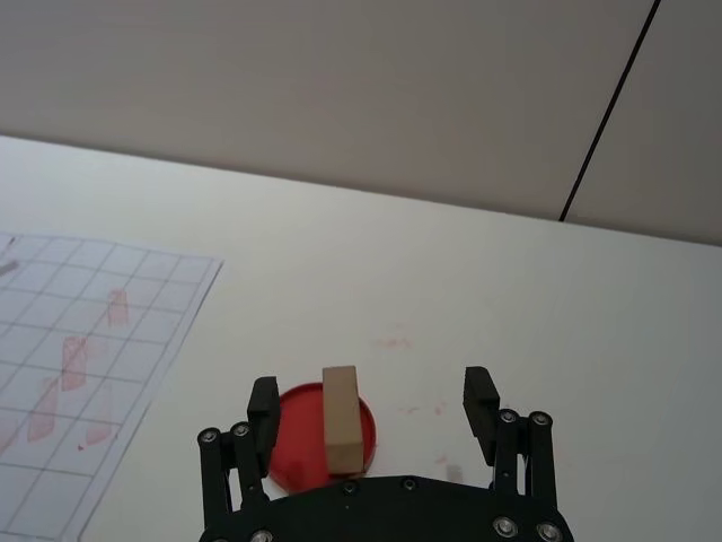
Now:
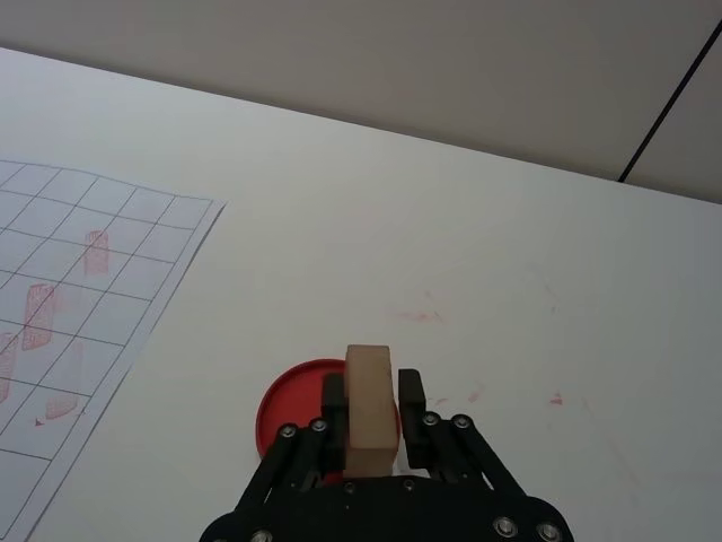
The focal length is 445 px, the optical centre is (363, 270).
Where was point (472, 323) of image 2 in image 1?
[435, 346]
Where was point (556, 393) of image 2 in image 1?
[507, 399]
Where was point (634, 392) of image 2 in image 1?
[573, 394]
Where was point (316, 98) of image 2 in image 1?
[296, 167]
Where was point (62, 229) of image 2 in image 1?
[88, 290]
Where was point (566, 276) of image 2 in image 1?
[513, 302]
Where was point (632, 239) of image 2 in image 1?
[568, 268]
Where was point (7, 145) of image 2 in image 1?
[37, 222]
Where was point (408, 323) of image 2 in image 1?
[382, 349]
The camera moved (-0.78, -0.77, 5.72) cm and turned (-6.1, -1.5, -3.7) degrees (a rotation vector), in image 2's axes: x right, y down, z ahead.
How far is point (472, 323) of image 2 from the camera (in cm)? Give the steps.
Match in image 1: (435, 346)
Lens distortion: small
Corrected for the turn = (435, 346) rotated by (6.1, 1.5, 3.7) degrees = (442, 303)
Parallax in x = 442 − 472 = -30 px
Pixels from centre = 442 − 363 = 79 px
Depth = (focal length × move right − pixels from centre × move ahead) / parallax = (445 × (-0.78) − 79 × 5.72) / (-30) = (-347.1 − 451.88) / (-30) = -798.98 / (-30) = 26.6 cm
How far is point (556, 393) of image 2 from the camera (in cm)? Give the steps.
Match in image 1: (507, 399)
Lens distortion: small
Corrected for the turn = (507, 399) rotated by (6.1, 1.5, 3.7) degrees = (509, 359)
Parallax in x = 509 − 556 = -47 px
Pixels from centre = 509 − 363 = 146 px
Depth = (focal length × move right − pixels from centre × move ahead) / parallax = (445 × (-0.78) − 146 × 5.72) / (-47) = (-347.1 − 835.12) / (-47) = -1182.22 / (-47) = 25.2 cm
